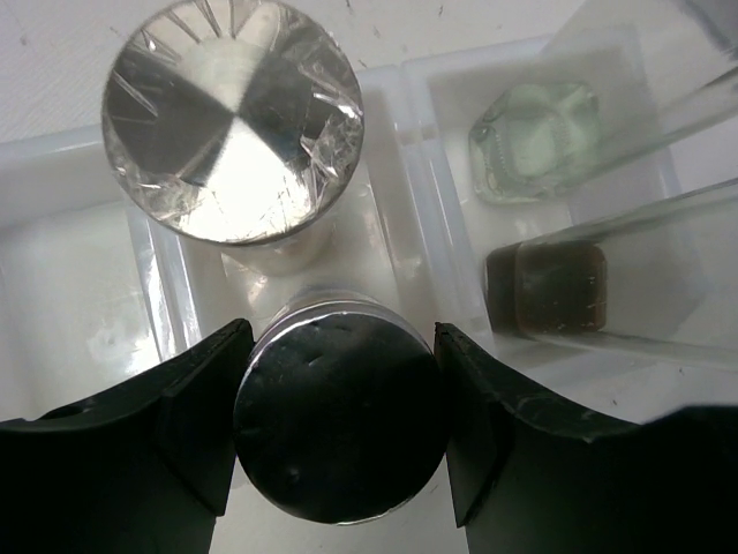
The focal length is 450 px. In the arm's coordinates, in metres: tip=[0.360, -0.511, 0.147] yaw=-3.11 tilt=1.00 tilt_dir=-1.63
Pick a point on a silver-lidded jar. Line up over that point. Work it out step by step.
Silver-lidded jar: pixel (234, 110)
Where the gripper would land: (344, 332)
Error right in the image ≈ -0.032 m
Error up in the image ≈ 0.057 m
Image right, in the arm's axes = (cos(yaw), sin(yaw)) = (cos(-3.11), sin(-3.11)) = (-1.000, -0.032)
Image up, in the arm's axes = (-sin(yaw), cos(yaw)) = (0.032, -1.000)
Move = error right × image right + error up × image up = -0.032 × (-1.000, -0.032) + 0.057 × (0.032, -1.000) = (0.034, -0.056) m
Target = tip + move = (0.360, -0.511) + (0.034, -0.056) = (0.394, -0.567) m
Length of the move = √(0.034² + (-0.056)²) = 0.066 m
Lined up to begin with (within 0.02 m)? 0.066 ≥ 0.02, so no
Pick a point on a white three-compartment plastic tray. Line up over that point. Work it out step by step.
White three-compartment plastic tray: pixel (106, 293)
Where the gripper would land: (344, 332)
Error right in the image ≈ -0.128 m
Error up in the image ≈ 0.021 m
Image right, in the arm's axes = (cos(yaw), sin(yaw)) = (cos(-3.11), sin(-3.11)) = (-1.000, -0.032)
Image up, in the arm's axes = (-sin(yaw), cos(yaw)) = (0.032, -1.000)
Move = error right × image right + error up × image up = -0.128 × (-1.000, -0.032) + 0.021 × (0.032, -1.000) = (0.129, -0.017) m
Target = tip + move = (0.360, -0.511) + (0.129, -0.017) = (0.489, -0.528) m
Length of the move = √(0.129² + (-0.017)²) = 0.130 m
Lined up to begin with (within 0.02 m)? 0.130 ≥ 0.02, so no
